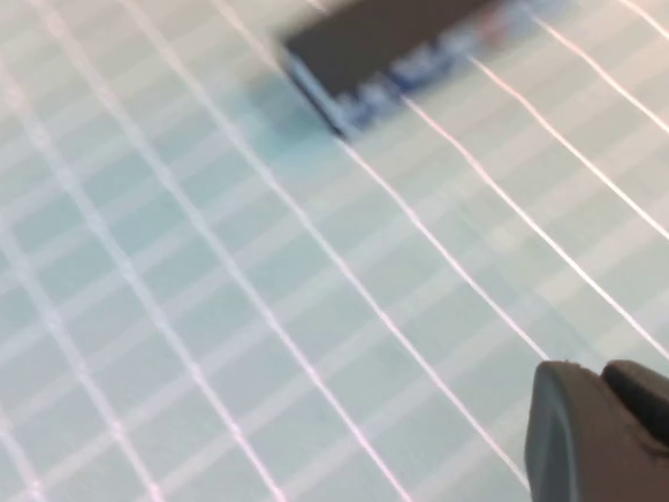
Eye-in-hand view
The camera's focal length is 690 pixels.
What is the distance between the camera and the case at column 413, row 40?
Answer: Somewhere near 39 cm.
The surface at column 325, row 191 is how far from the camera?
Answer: Around 40 cm.
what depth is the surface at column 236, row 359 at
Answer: The surface at column 236, row 359 sits about 36 cm away.
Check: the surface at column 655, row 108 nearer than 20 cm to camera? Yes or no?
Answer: No.
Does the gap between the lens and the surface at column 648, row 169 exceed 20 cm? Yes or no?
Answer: Yes.
